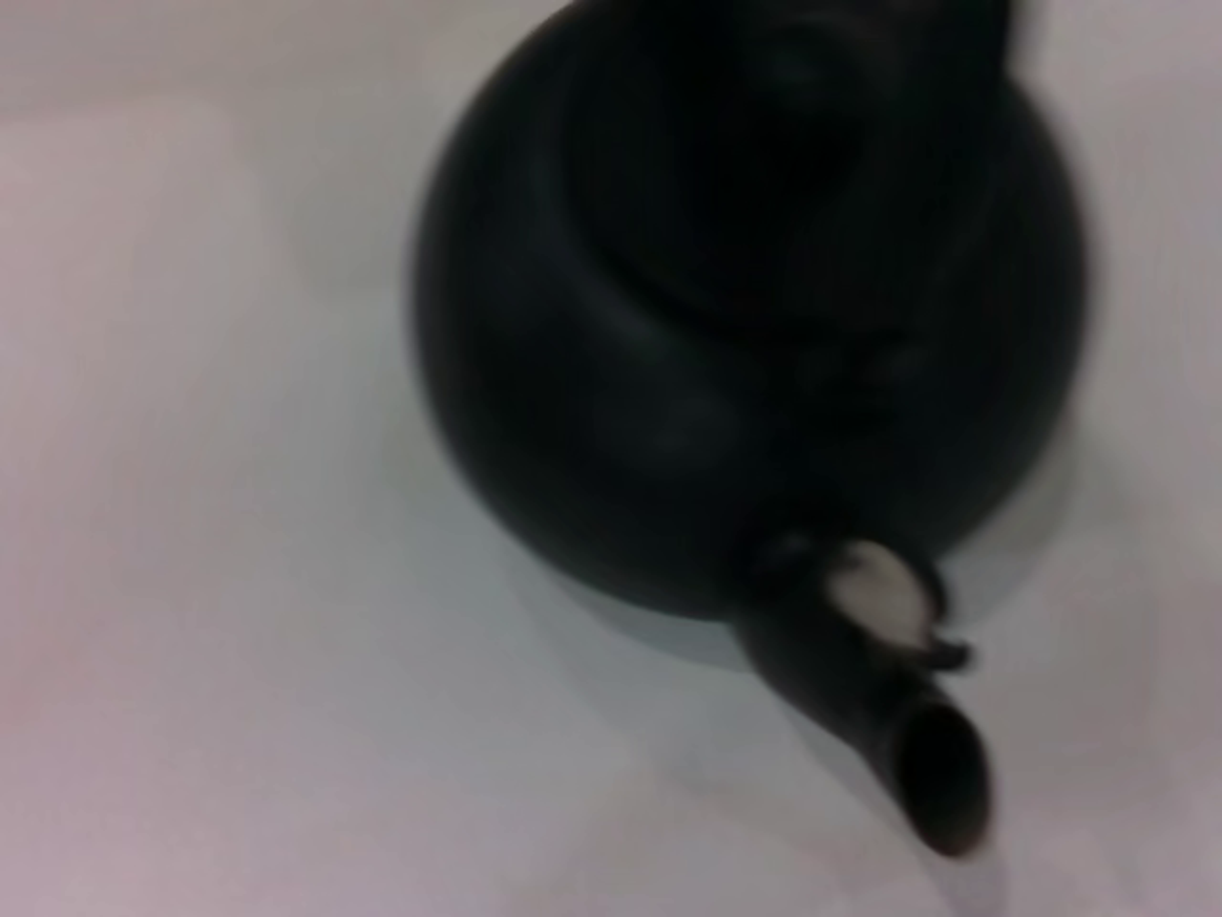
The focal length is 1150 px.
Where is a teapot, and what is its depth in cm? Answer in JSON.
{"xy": [867, 377], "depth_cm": 18.4}
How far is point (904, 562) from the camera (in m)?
0.18
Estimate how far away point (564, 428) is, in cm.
19.5
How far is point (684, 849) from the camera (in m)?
0.23
